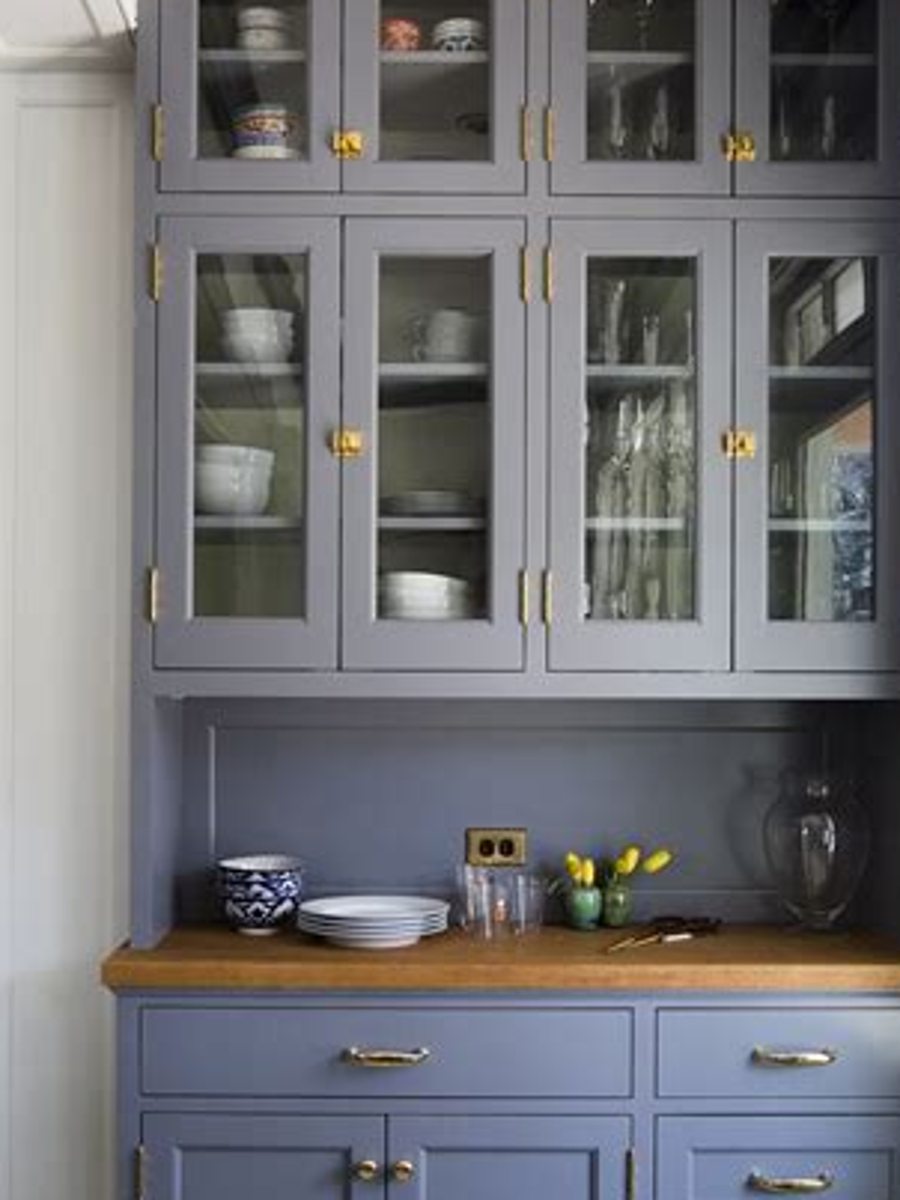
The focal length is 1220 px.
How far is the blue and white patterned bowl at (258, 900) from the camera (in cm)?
224.4
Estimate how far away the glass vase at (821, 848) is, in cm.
232.0
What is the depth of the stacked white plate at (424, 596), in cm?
211.7
